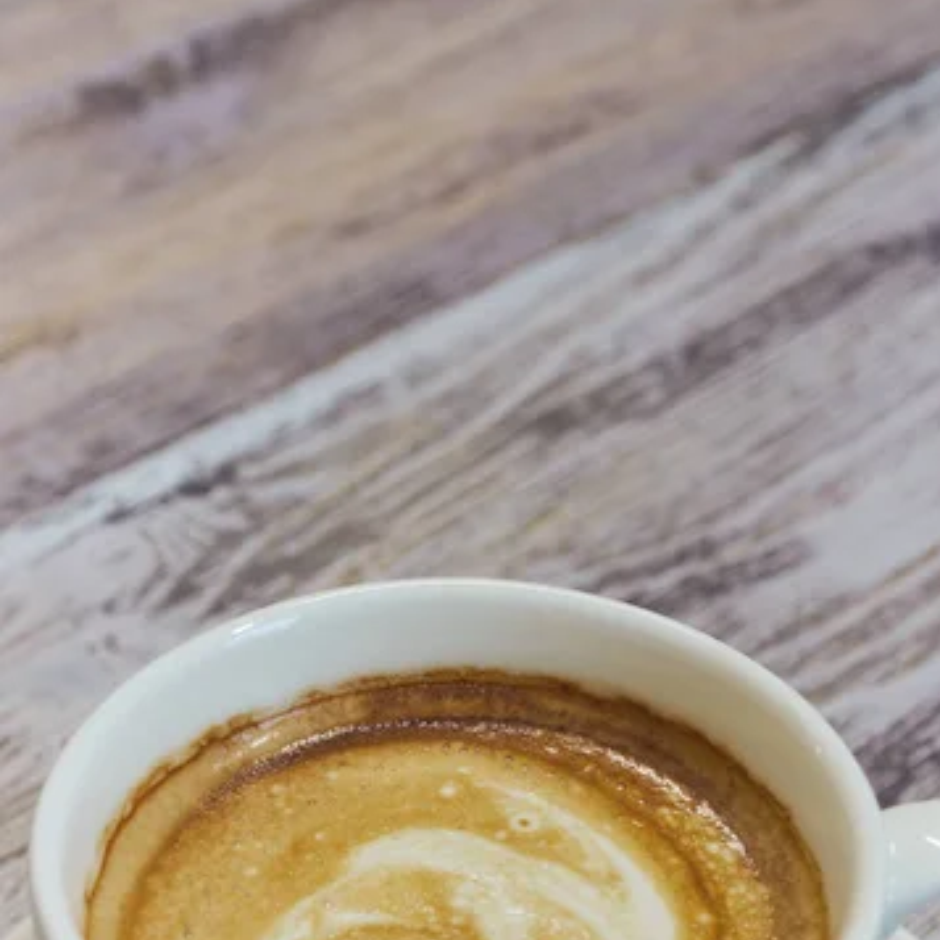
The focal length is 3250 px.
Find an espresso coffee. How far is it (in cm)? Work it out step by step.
Location: (456, 901)
Edges: (88, 896), (825, 907)
Size in pixels = √((825 - 88)² + (907 - 896)²) = 737 px
Real size ≈ 8.5 cm
Distance from the camera = focal length × real size / size in pixels = 3250 × 8.5 / 737 = 37.5 cm
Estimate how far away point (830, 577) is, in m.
0.490
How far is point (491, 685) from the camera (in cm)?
40.2
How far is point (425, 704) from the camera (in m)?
0.400
